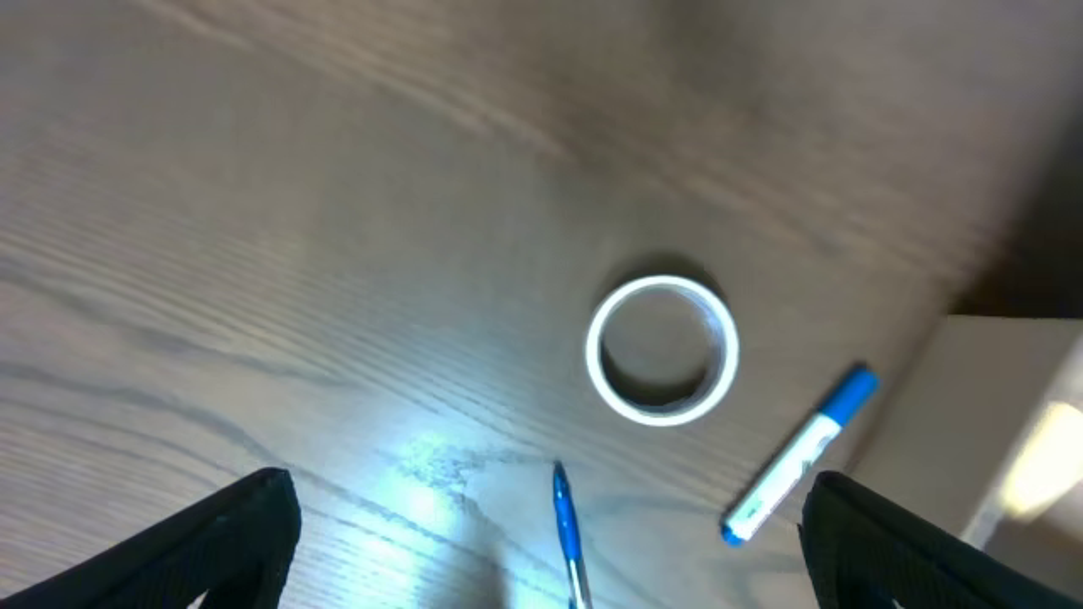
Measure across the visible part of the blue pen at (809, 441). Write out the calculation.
Actual size ≈ 14.2 cm
Edges: (725, 541), (870, 371)
Size in pixels = sqrt((870 - 725)^2 + (541 - 371)^2) = 223 px
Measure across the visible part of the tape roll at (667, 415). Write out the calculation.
Actual size ≈ 9.4 cm
Edges: (584, 351), (738, 351)
Size in pixels = 738 - 584 = 154 px
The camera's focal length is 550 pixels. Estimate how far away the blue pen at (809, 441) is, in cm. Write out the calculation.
Distance from the camera = focal length * actual size / size in pixels = 550 * 14.2 / 223 = 35.0 cm
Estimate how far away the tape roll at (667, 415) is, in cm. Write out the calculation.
Distance from the camera = focal length * actual size / size in pixels = 550 * 9.4 / 154 = 33.6 cm
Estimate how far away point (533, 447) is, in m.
0.36
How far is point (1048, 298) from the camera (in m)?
0.36
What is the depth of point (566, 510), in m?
0.35
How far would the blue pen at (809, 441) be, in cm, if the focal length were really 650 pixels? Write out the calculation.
Distance from the camera = focal length * actual size / size in pixels = 650 * 14.2 / 223 = 41.4 cm
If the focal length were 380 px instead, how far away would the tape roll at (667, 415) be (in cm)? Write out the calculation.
Distance from the camera = focal length * actual size / size in pixels = 380 * 9.4 / 154 = 23.2 cm
